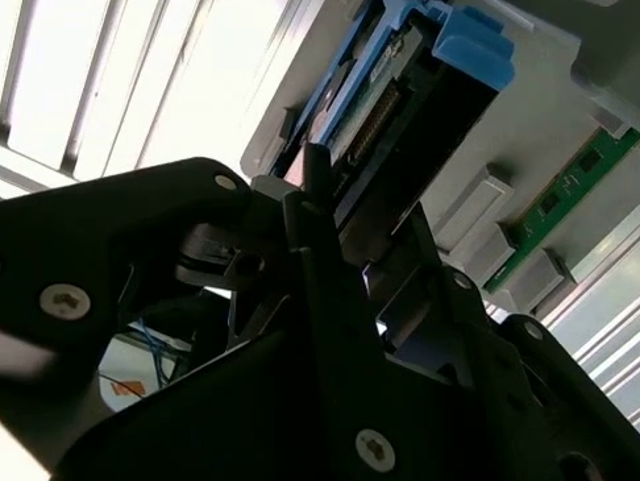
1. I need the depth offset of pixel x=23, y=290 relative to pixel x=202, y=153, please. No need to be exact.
-23 cm
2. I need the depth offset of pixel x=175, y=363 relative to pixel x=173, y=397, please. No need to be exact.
122 cm
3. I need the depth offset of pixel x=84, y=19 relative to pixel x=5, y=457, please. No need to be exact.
20 cm
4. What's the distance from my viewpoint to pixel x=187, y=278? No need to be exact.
11 cm
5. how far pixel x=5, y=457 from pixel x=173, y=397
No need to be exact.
2 cm
